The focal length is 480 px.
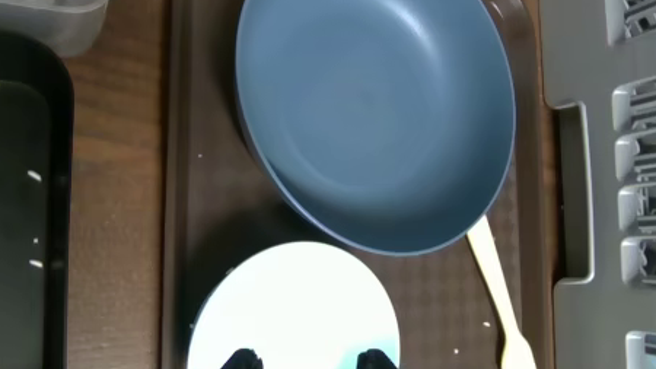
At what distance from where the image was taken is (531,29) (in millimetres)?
409

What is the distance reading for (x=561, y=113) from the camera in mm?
428

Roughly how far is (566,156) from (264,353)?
0.311 meters

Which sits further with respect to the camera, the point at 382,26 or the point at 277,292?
the point at 382,26

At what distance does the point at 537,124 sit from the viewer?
0.400 m

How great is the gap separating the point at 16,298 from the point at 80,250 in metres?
0.036

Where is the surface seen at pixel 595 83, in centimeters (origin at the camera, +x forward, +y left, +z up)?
(39.7, -21.7, 8.1)

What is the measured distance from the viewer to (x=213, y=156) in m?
0.275

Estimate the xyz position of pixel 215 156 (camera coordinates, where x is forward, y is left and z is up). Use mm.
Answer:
(276, 66, 16)

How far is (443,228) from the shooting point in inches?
12.02

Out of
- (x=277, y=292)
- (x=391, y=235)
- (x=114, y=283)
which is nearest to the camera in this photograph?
(x=114, y=283)

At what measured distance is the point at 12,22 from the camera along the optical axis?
19.5cm

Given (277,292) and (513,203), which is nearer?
(277,292)

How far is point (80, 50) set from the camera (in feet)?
0.795

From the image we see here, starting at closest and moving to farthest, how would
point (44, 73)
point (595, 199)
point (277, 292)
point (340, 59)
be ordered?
point (44, 73), point (277, 292), point (340, 59), point (595, 199)

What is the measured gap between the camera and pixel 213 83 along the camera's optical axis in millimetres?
281

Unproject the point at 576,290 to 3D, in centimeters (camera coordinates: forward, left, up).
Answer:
(39.5, -20.5, -8.8)

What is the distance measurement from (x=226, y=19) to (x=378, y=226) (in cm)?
15.9

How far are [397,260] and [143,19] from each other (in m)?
0.221

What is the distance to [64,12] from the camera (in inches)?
7.62

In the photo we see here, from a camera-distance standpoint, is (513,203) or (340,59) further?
(513,203)

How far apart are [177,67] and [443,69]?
0.191m

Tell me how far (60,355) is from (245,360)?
167 millimetres
